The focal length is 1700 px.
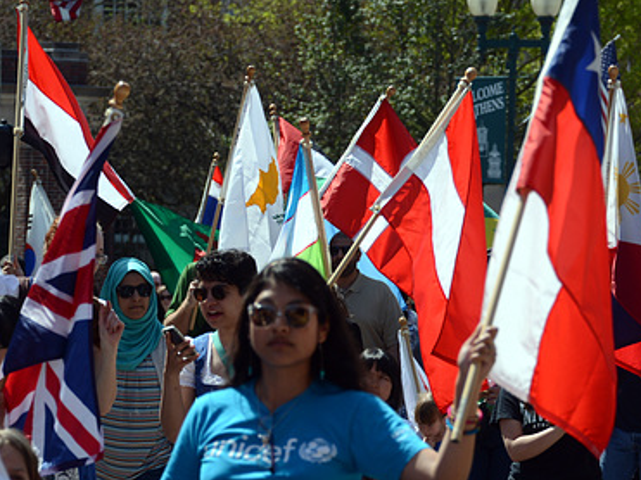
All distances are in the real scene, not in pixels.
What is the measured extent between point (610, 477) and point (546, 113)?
4421 millimetres

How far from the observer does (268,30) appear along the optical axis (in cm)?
3337

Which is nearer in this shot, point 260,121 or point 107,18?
point 260,121

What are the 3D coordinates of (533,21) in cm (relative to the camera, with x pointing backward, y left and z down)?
(-3537, -445, -458)

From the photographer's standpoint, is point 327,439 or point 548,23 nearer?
point 327,439

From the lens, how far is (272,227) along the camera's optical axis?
37.3 feet

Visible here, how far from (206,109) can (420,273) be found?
81.6ft

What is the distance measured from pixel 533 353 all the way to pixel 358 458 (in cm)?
83

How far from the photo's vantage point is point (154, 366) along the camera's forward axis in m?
7.30

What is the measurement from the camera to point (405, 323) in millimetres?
8130

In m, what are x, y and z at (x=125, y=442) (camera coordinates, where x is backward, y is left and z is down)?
(-7.18, 0.82, 0.85)

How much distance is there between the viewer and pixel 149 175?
3335cm

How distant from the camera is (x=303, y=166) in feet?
34.0

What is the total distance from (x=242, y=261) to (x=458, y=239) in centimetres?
155

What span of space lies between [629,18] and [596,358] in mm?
31856

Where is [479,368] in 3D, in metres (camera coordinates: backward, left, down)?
(-4.12, -0.39, 0.31)

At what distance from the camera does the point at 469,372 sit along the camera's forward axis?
13.6 ft

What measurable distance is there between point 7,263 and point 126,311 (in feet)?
5.63

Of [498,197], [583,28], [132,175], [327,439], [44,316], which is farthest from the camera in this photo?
[132,175]

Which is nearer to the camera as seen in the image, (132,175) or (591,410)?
(591,410)

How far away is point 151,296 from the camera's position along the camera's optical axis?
24.0 feet

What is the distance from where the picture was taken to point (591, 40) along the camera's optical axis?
16.8 feet

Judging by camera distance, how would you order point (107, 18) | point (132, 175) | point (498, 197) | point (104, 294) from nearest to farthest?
point (104, 294) < point (498, 197) < point (132, 175) < point (107, 18)
